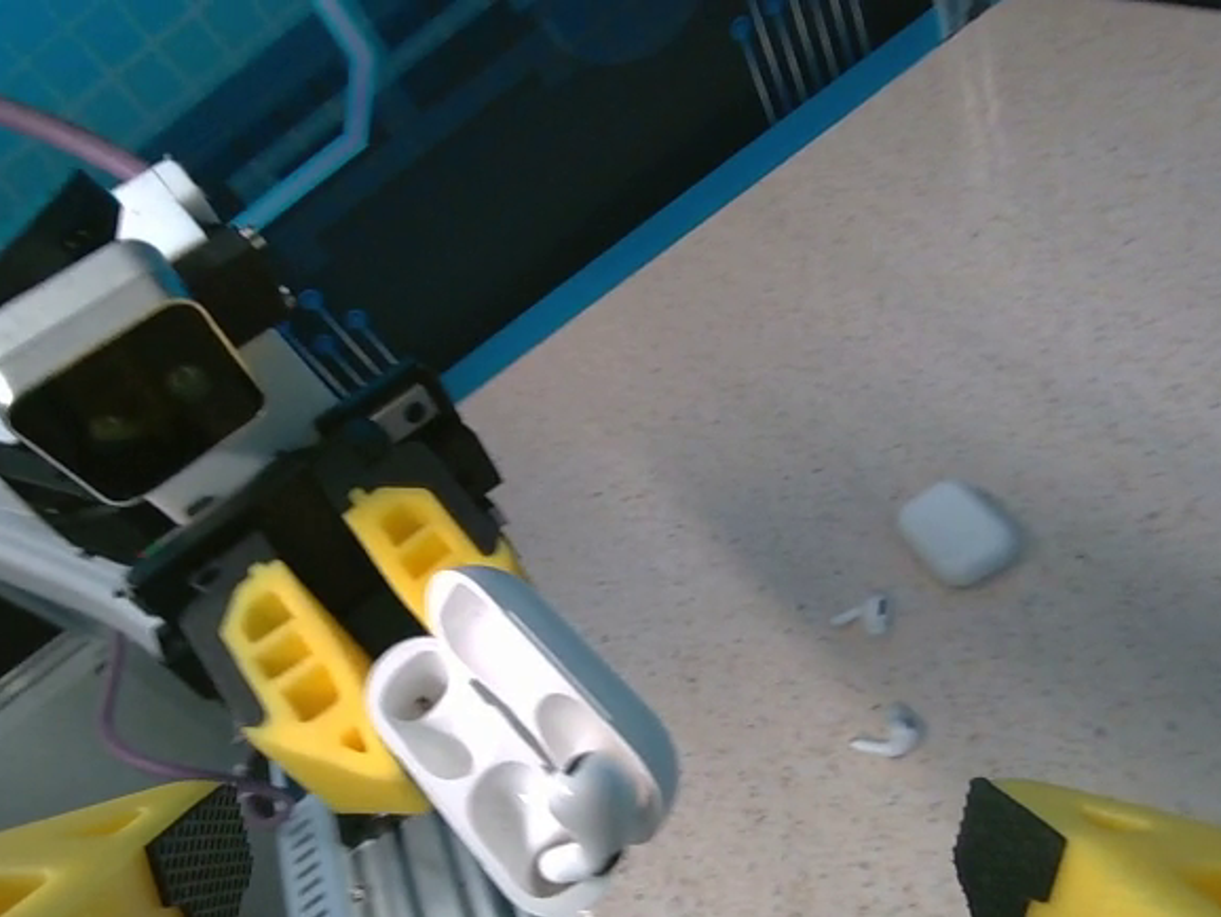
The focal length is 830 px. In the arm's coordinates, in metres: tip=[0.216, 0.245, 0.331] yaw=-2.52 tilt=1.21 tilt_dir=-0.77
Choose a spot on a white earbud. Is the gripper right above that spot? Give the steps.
White earbud: pixel (592, 797)
Spot straight below the gripper: below the picture
Gap right in the picture: about -0.016 m
Gap up in the picture: about 0.017 m
Picture right, in the arm's axes = (cos(yaw), sin(yaw)) = (cos(-2.52), sin(-2.52)) = (-0.813, -0.582)
Picture up, in the arm's axes = (-sin(yaw), cos(yaw)) = (0.582, -0.813)
Move = gap right * picture right + gap up * picture up = -0.016 * (-0.813, -0.582) + 0.017 * (0.582, -0.813) = (0.023, -0.005) m
Target = tip + move = (0.216, 0.245) + (0.023, -0.005) = (0.239, 0.240) m
Distance to move = sqrt(0.023^2 + (-0.005)^2) = 0.024 m
Lined up (within 0.02 m)? 0.024 >= 0.02, so no
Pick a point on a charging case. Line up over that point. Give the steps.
Charging case: pixel (497, 639)
Spot straight below the gripper: below the picture
Gap right in the picture: about -0.031 m
Gap up in the picture: about 0.047 m
Picture right, in the arm's axes = (cos(yaw), sin(yaw)) = (cos(-2.52), sin(-2.52)) = (-0.813, -0.582)
Picture up, in the arm's axes = (-sin(yaw), cos(yaw)) = (0.582, -0.813)
Move = gap right * picture right + gap up * picture up = -0.031 * (-0.813, -0.582) + 0.047 * (0.582, -0.813) = (0.053, -0.020) m
Target = tip + move = (0.216, 0.245) + (0.053, -0.020) = (0.269, 0.225) m
Distance to move = sqrt(0.053^2 + (-0.020)^2) = 0.057 m
Lined up before moving (within 0.02 m)? 0.057 >= 0.02, so no
